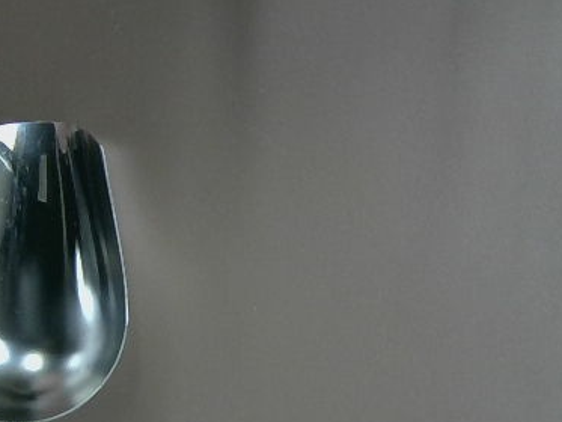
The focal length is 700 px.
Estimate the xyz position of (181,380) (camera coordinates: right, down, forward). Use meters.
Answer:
(-0.054, 0.092, 0.373)

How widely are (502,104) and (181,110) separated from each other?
169 millimetres

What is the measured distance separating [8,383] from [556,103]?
1.030 ft

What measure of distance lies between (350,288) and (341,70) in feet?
0.378

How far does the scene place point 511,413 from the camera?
377 millimetres

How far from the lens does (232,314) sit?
372 millimetres

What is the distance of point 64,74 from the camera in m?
0.366

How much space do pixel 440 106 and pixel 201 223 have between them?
0.462ft

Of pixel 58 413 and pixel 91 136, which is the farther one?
pixel 91 136

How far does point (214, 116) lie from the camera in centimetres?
36.8

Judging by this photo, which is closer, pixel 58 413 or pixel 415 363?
pixel 58 413

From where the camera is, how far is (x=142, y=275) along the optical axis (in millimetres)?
371

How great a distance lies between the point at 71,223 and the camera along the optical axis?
352mm

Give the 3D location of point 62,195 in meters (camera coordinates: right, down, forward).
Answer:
(-0.109, -0.008, 0.354)

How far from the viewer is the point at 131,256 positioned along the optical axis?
14.59 inches

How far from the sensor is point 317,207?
371 millimetres

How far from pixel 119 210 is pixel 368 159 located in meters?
0.134

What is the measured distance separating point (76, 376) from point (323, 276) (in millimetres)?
135

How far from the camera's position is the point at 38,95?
0.366 m

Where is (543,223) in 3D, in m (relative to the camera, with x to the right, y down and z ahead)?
(0.142, 0.007, 0.373)

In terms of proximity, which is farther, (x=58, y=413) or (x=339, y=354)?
(x=339, y=354)
